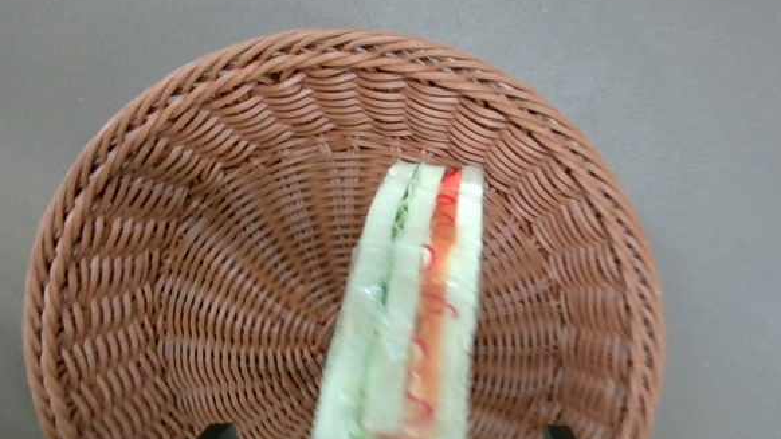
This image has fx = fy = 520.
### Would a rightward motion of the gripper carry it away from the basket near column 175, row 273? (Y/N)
Y

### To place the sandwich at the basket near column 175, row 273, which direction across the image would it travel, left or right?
left

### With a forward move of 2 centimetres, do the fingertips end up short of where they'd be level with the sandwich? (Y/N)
Y

